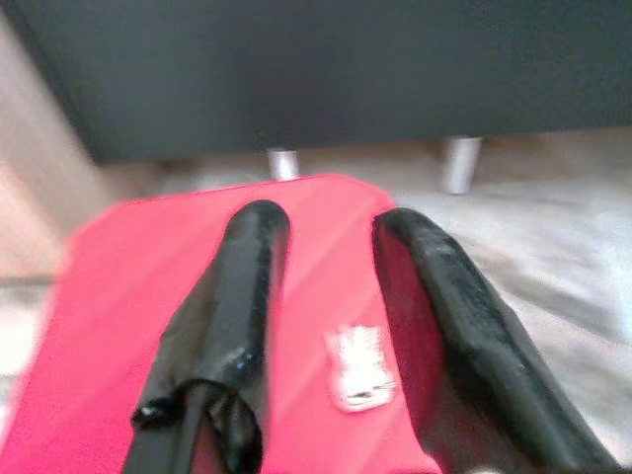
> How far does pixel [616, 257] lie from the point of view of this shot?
83.1 cm
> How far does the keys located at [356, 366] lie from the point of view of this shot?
21.5 cm
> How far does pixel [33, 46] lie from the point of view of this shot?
59.3 cm
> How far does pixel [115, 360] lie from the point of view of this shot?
23.1 cm
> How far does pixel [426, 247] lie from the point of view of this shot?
6.9 cm
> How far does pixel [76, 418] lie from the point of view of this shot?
20.8 cm
